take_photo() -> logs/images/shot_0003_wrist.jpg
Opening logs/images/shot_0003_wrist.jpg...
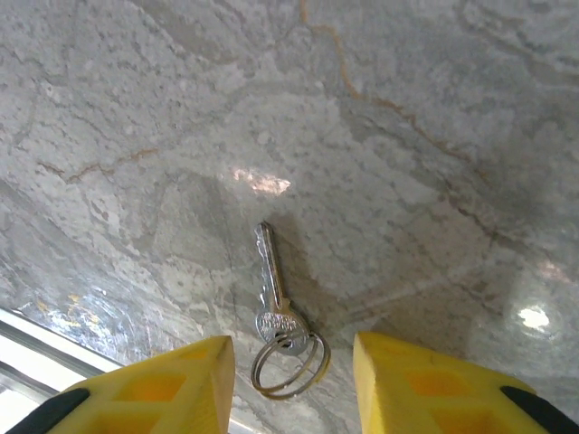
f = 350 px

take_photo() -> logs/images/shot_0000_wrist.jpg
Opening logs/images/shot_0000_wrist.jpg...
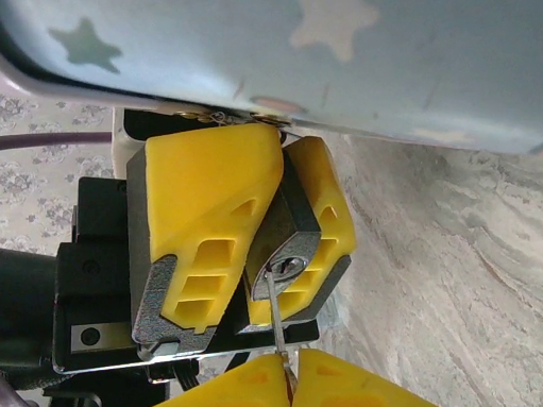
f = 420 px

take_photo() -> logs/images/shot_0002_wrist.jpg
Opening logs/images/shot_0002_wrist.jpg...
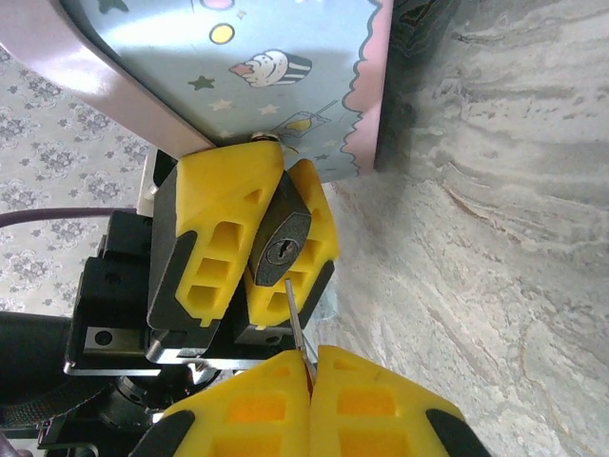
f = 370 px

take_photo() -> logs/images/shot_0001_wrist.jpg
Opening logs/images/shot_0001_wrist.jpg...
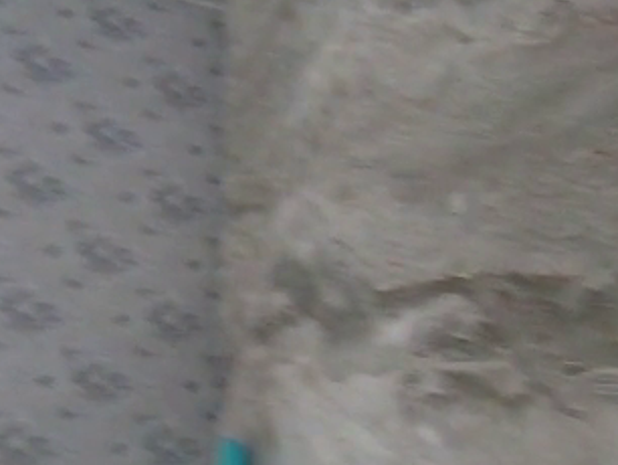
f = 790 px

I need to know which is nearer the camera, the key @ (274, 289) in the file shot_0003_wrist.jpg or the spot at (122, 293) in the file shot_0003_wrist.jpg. The key @ (274, 289) in the file shot_0003_wrist.jpg is nearer.
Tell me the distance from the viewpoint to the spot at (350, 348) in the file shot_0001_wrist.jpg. Estimated at 18.6 inches.
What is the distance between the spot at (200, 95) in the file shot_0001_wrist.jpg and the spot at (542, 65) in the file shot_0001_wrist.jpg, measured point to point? 20.3 inches
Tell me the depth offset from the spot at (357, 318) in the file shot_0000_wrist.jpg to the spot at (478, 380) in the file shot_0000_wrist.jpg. Something like -6.6 inches.
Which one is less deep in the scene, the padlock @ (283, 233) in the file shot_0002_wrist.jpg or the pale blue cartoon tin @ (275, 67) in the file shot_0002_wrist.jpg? The pale blue cartoon tin is nearer the lens.
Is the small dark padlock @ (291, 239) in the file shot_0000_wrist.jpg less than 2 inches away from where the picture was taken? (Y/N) N
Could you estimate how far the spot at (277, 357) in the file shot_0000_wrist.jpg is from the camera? Approximately 3.4 inches.
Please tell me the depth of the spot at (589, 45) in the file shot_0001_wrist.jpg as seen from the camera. Its depth is about 12.6 inches.
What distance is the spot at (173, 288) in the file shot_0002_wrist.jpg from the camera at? Close to 4.8 inches.
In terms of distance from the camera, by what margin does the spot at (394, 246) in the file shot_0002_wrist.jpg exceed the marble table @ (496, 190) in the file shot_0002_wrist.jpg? About 3.2 inches further away.
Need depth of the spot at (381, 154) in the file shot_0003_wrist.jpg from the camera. Maybe 2.9 inches.
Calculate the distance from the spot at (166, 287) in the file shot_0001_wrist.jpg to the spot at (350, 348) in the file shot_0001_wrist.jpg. It comes to 12.3 inches.
